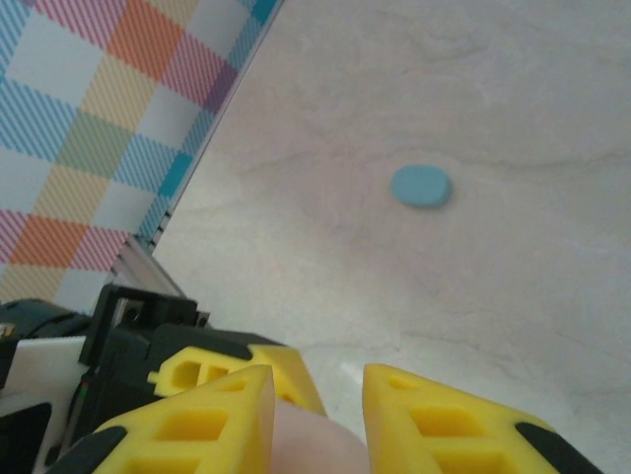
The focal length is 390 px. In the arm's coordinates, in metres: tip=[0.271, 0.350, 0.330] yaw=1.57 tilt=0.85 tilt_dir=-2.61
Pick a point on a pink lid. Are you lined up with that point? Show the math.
Pink lid: at (312, 444)
Spot straight below the gripper: (489, 347)
Error right in the image ≈ -0.010 m
Error up in the image ≈ -0.018 m
Image right, in the arm's axes = (cos(yaw), sin(yaw)) = (cos(1.57), sin(1.57)) = (0.001, 1.000)
Image up, in the arm's axes = (-sin(yaw), cos(yaw)) = (-1.000, 0.001)
Move = error right × image right + error up × image up = -0.010 × (0.001, 1.000) + (-0.018) × (-1.000, 0.001) = (0.018, -0.010) m
Target = tip + move = (0.271, 0.350) + (0.018, -0.010) = (0.289, 0.340) m
Length of the move = √(0.018² + (-0.010)²) = 0.021 m
Lined up (within 0.02 m)? 0.021 ≥ 0.02, so no
